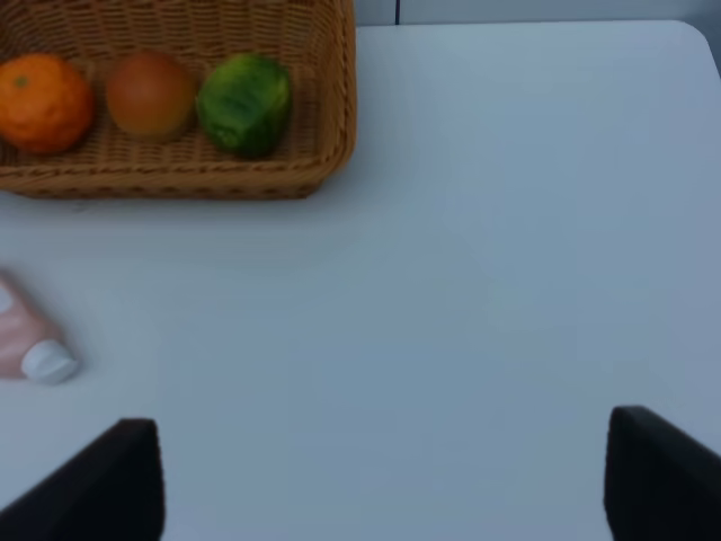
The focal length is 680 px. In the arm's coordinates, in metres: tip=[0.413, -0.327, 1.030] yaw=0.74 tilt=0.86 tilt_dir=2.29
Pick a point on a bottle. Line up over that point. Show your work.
Bottle: pixel (34, 354)
Where the gripper would land: below the picture
Offset right in the picture ≈ -0.196 m
Offset up in the picture ≈ 0.123 m
Picture right, in the arm's axes = (cos(yaw), sin(yaw)) = (cos(0.74), sin(0.74)) = (0.738, 0.674)
Picture up, in the arm's axes = (-sin(yaw), cos(yaw)) = (-0.674, 0.738)
Move = offset right · picture right + offset up · picture up = -0.196 · (0.738, 0.674) + 0.123 · (-0.674, 0.738) = (-0.228, -0.041) m
Target = tip + move = (0.413, -0.327) + (-0.228, -0.041) = (0.185, -0.368) m
Length of the move = √((-0.228)² + (-0.041)²) = 0.232 m
Already lined up (within 0.02 m)? 0.232 ≥ 0.02, so no
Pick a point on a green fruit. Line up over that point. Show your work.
Green fruit: pixel (243, 98)
Where the gripper would land: below the picture
Offset right in the picture ≈ -0.074 m
Offset up in the picture ≈ 0.297 m
Picture right, in the arm's axes = (cos(yaw), sin(yaw)) = (cos(0.74), sin(0.74)) = (0.738, 0.674)
Picture up, in the arm's axes = (-sin(yaw), cos(yaw)) = (-0.674, 0.738)
Move = offset right · picture right + offset up · picture up = -0.074 · (0.738, 0.674) + 0.297 · (-0.674, 0.738) = (-0.255, 0.169) m
Target = tip + move = (0.413, -0.327) + (-0.255, 0.169) = (0.158, -0.158) m
Length of the move = √((-0.255)² + 0.169²) = 0.306 m
Already lined up (within 0.02 m)? 0.306 ≥ 0.02, so no
